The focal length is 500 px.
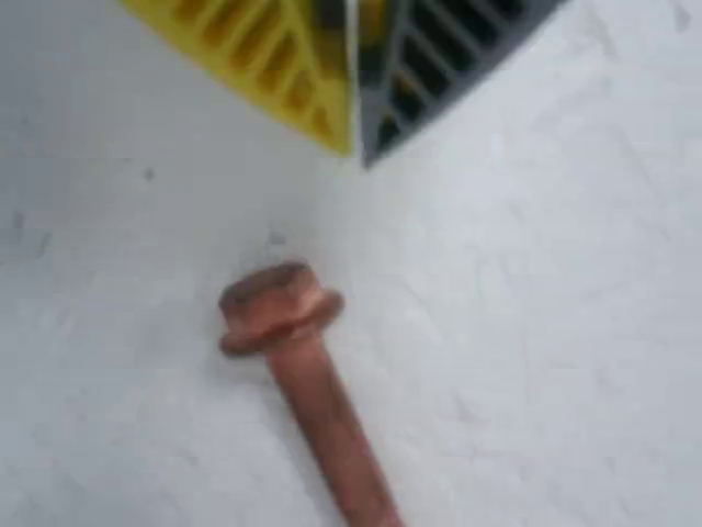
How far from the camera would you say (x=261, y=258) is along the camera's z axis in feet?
0.54

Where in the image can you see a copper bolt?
(302, 372)

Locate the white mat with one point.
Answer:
(570, 329)
